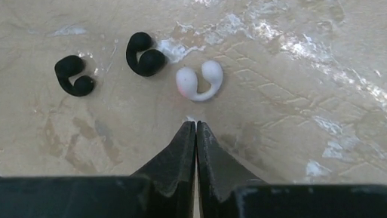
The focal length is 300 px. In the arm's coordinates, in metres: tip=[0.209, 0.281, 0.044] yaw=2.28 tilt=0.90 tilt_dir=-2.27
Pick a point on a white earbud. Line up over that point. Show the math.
White earbud: at (185, 80)
Where the gripper would land: (206, 122)
Error right in the image ≈ -0.010 m
Error up in the image ≈ 0.025 m
Image right, in the arm's axes = (cos(yaw), sin(yaw)) = (cos(2.28), sin(2.28)) = (-0.651, 0.759)
Image up, in the arm's axes = (-sin(yaw), cos(yaw)) = (-0.759, -0.651)
Move = error right × image right + error up × image up = -0.010 × (-0.651, 0.759) + 0.025 × (-0.759, -0.651) = (-0.012, -0.024) m
Target = tip + move = (0.209, 0.281) + (-0.012, -0.024) = (0.197, 0.257) m
Length of the move = √((-0.012)² + (-0.024)²) = 0.027 m
Lined up before moving (within 0.02 m)? 0.027 ≥ 0.02, so no
